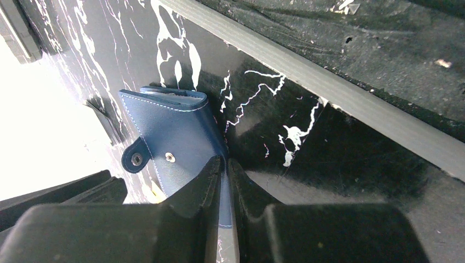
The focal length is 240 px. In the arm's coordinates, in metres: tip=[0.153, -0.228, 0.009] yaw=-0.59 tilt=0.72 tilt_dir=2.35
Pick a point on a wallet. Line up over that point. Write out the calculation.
Wallet: at (180, 141)
Where the gripper would land: (228, 158)
Error right in the image ≈ -0.028 m
Error up in the image ≈ 0.008 m
Image right, in the arm's axes = (cos(yaw), sin(yaw)) = (cos(-0.59), sin(-0.59)) = (0.831, -0.556)
Image up, in the arm's axes = (-sin(yaw), cos(yaw)) = (0.556, 0.831)
Move = error right × image right + error up × image up = -0.028 × (0.831, -0.556) + 0.008 × (0.556, 0.831) = (-0.019, 0.022) m
Goal = tip + move = (0.153, -0.228) + (-0.019, 0.022) = (0.134, -0.206) m
Distance to move = √((-0.019)² + 0.022²) = 0.029 m
Already lined up (within 0.02 m)? 0.029 ≥ 0.02, so no
